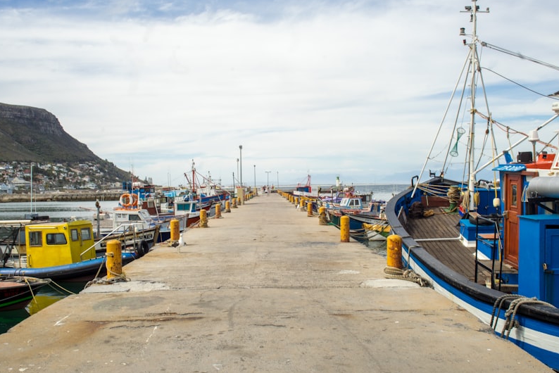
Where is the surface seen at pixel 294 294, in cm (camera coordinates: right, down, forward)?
(25, 182, 828)

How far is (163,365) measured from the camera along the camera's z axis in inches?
199

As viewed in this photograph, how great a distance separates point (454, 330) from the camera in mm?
6274

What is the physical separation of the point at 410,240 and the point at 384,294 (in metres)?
3.27

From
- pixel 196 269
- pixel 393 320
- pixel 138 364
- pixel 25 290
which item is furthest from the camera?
pixel 25 290

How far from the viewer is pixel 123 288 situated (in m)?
8.72

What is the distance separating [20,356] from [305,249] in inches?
358

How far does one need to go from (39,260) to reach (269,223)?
377 inches

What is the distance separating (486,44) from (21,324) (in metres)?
14.2

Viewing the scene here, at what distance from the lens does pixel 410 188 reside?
17.9 meters

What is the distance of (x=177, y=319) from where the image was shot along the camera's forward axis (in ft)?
22.3

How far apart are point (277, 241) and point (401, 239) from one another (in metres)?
5.92

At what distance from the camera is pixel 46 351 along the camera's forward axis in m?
5.50

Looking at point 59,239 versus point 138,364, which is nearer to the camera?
point 138,364

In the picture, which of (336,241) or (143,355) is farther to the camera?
(336,241)

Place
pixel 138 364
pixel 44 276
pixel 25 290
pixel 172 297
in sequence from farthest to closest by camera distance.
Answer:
pixel 44 276
pixel 25 290
pixel 172 297
pixel 138 364

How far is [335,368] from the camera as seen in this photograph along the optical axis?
5.02 meters

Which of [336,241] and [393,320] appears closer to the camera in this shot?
[393,320]

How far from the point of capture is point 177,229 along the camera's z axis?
15.6 metres

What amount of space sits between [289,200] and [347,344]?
43004mm

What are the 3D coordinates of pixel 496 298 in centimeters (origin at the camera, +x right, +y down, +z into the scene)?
(280, 145, 643)

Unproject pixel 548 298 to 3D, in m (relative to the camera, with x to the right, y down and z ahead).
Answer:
(3.63, 1.51, 6.75)

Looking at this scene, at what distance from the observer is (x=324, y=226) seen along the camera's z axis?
20.7m
